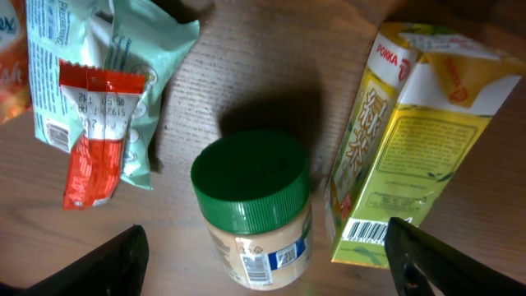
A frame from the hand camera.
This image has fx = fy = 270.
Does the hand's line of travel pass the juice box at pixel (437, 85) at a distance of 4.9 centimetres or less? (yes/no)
no
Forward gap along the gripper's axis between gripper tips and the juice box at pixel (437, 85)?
29 millimetres
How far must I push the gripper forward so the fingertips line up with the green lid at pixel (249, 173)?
49 millimetres
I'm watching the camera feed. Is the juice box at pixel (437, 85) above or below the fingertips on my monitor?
above
